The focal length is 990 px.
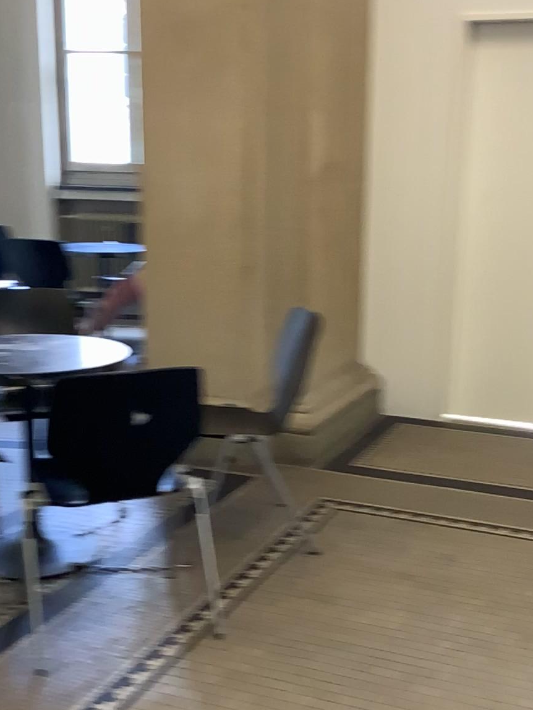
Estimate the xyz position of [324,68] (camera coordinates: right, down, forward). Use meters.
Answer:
(0.25, -1.23, 4.27)

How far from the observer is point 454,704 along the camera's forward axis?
8.13ft

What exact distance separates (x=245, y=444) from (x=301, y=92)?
1544 millimetres

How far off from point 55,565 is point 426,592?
1.24 m

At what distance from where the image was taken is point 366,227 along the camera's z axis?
4.93 m

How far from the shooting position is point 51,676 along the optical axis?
8.63 ft

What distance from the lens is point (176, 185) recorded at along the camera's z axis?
4.34 meters

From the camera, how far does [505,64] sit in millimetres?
4773

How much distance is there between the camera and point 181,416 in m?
2.75

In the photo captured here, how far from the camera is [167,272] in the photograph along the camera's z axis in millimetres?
4455

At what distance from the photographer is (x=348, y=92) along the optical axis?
4.41m

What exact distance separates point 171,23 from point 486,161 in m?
1.70

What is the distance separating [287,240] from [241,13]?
37.3 inches

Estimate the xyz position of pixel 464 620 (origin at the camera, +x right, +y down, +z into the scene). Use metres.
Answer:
(0.60, 0.80, 2.93)

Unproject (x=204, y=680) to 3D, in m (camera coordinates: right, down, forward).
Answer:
(-0.17, 0.87, 2.62)

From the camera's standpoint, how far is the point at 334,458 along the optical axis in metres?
4.41
